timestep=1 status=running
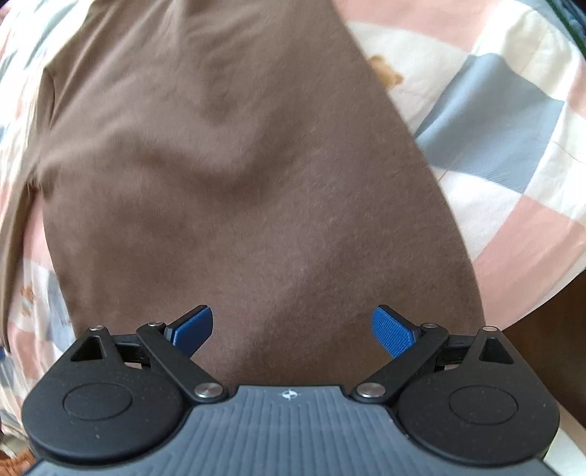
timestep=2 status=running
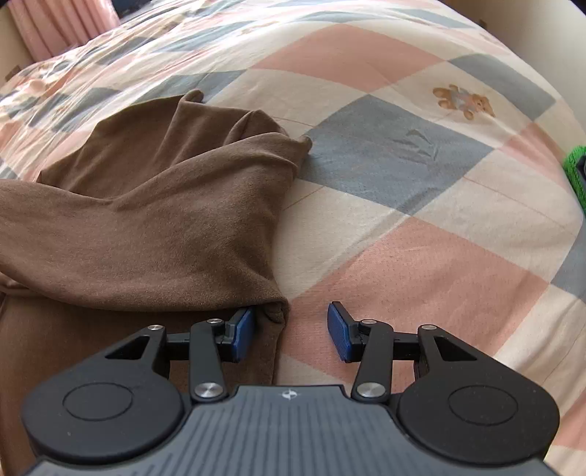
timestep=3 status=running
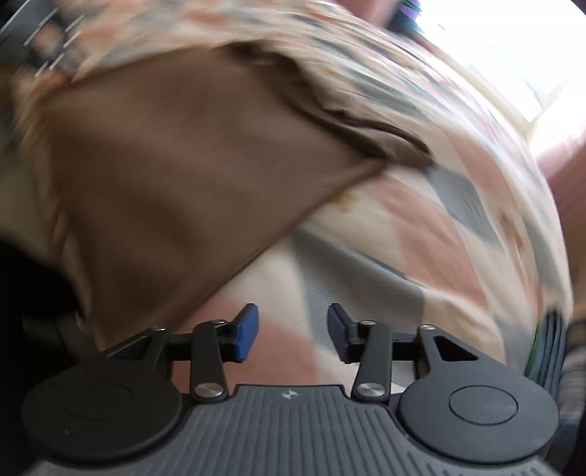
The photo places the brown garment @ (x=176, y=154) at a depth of 0.21 m.
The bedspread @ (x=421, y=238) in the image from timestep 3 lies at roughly 0.28 m from the camera.
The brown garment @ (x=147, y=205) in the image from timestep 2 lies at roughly 0.20 m from the camera.
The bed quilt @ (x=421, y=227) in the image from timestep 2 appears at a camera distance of 0.18 m.
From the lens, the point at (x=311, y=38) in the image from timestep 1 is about 0.13 m away.
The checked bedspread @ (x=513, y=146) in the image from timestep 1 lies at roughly 0.12 m from the camera.
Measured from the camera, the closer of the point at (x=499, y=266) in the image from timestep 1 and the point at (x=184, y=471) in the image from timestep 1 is the point at (x=184, y=471) in the image from timestep 1.
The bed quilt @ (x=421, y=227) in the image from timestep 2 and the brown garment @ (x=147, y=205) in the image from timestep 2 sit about 0.21 m from each other.
